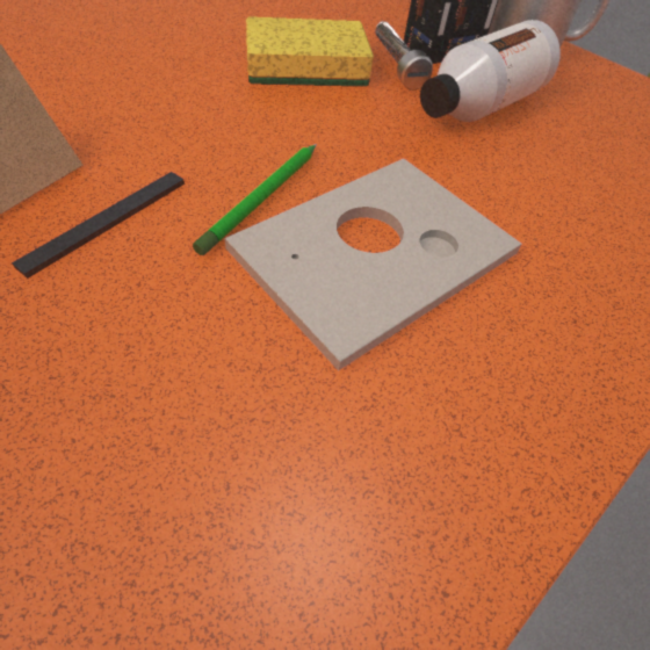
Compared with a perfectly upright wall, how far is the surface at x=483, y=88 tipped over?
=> about 18 degrees
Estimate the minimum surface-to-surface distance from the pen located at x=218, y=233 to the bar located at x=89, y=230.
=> about 48 millimetres
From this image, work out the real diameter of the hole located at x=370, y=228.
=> about 44 millimetres
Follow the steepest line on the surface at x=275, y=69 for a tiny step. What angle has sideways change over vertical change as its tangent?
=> about 0 degrees
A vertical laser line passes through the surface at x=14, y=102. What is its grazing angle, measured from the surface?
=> about 30 degrees
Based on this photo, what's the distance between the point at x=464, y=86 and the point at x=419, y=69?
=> about 74 millimetres
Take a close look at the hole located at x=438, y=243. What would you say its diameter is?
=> about 25 millimetres
